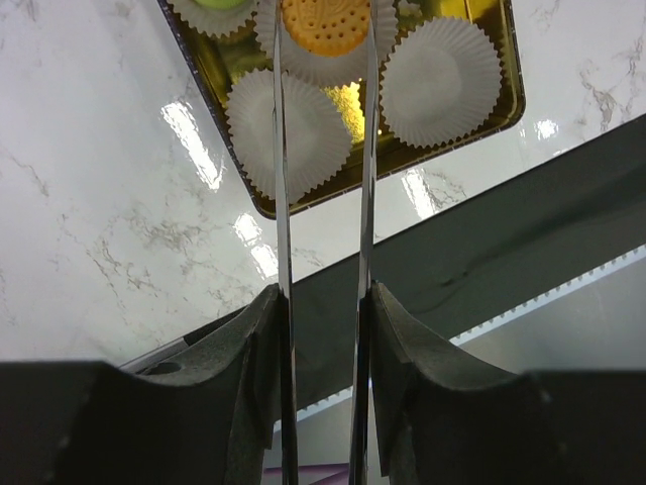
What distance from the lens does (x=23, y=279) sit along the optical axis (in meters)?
0.28

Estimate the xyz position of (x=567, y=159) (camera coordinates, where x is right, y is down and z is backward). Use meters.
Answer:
(0.187, -0.066, -0.307)

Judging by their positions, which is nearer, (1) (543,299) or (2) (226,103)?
(2) (226,103)

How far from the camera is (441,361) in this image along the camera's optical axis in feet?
0.26

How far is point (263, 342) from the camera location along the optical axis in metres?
0.09

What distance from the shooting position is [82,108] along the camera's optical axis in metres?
0.24

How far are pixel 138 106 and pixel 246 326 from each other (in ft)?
0.68

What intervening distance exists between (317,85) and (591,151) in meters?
0.23

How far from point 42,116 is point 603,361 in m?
0.52

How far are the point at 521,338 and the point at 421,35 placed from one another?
0.923 ft

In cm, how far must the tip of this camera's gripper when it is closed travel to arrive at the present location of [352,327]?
19.2

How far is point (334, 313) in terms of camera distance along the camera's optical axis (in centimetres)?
32.5

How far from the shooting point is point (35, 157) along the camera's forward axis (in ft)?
0.81

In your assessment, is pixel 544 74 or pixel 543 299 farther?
pixel 543 299

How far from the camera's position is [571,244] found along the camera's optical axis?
1.098ft

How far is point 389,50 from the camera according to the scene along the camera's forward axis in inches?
8.82

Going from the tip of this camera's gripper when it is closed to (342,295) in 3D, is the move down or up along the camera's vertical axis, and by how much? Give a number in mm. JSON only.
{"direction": "down", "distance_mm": 23}

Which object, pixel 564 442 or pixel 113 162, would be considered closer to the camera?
pixel 564 442

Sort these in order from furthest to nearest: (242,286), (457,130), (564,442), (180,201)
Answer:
1. (242,286)
2. (180,201)
3. (457,130)
4. (564,442)

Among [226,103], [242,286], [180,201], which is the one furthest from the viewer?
[242,286]

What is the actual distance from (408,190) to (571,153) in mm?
134

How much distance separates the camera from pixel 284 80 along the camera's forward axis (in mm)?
226

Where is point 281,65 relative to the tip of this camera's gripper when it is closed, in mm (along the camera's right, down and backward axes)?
(-25, -119, -71)

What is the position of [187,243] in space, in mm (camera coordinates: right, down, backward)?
(-102, -1, -286)

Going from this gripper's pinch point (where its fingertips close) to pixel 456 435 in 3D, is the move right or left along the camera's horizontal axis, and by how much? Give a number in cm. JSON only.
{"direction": "right", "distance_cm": 1.8}

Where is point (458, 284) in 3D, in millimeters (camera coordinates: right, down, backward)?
(109, 34, -332)

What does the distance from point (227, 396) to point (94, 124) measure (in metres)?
0.25
